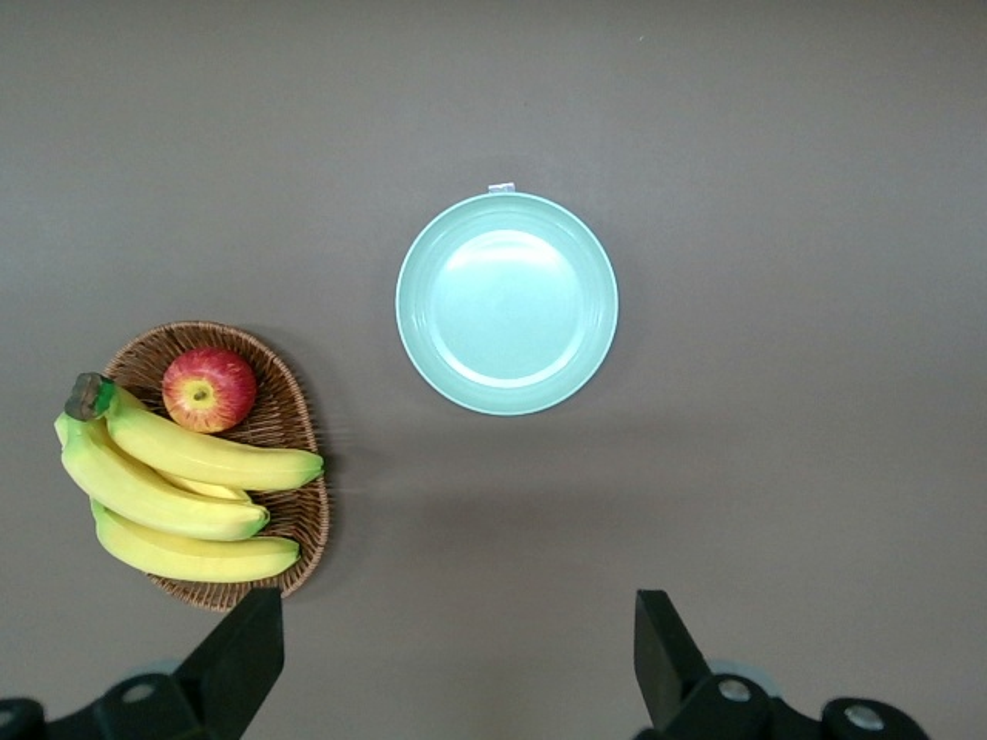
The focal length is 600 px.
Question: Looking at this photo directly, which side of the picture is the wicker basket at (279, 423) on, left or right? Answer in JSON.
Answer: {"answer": "left"}

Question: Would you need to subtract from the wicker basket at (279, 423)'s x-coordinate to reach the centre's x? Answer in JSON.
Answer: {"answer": "no"}

